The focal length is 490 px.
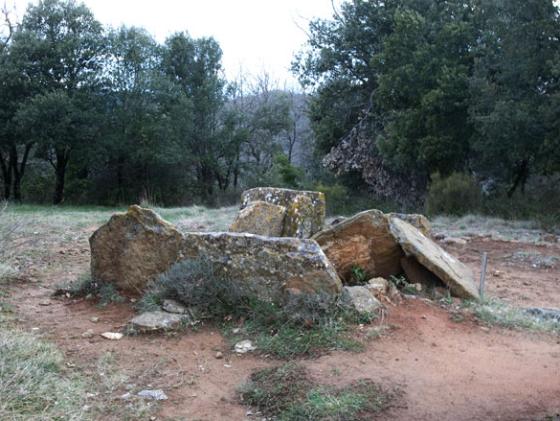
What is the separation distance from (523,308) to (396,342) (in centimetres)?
214

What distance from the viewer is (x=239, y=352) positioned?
4.18m

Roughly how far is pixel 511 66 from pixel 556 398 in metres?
13.9

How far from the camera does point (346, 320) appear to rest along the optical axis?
14.8 ft

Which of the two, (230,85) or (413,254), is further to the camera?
(230,85)

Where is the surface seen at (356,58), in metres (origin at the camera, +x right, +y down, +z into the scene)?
(3.36, -6.64, 21.40)

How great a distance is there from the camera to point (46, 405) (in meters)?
2.95

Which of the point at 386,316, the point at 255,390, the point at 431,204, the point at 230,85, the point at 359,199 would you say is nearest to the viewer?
the point at 255,390

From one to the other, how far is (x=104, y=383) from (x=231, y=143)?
26.3 meters

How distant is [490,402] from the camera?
3122 millimetres

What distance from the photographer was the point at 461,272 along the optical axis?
6.22 meters

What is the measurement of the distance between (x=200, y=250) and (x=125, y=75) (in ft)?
70.8

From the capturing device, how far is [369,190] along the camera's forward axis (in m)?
22.5

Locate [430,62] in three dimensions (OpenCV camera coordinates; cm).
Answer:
(530, -519, 1716)

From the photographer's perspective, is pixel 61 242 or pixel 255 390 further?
pixel 61 242

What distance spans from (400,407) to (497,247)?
310 inches

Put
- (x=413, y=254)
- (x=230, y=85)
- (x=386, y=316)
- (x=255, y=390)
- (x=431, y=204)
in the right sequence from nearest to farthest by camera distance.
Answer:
(x=255, y=390), (x=386, y=316), (x=413, y=254), (x=431, y=204), (x=230, y=85)

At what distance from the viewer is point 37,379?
10.4 ft

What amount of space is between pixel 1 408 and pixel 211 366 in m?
1.58

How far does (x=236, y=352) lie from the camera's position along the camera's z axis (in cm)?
419

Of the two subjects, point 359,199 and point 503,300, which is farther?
point 359,199

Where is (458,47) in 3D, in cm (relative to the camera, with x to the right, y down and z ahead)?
(631, -577, 1727)

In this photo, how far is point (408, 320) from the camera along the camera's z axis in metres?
4.69
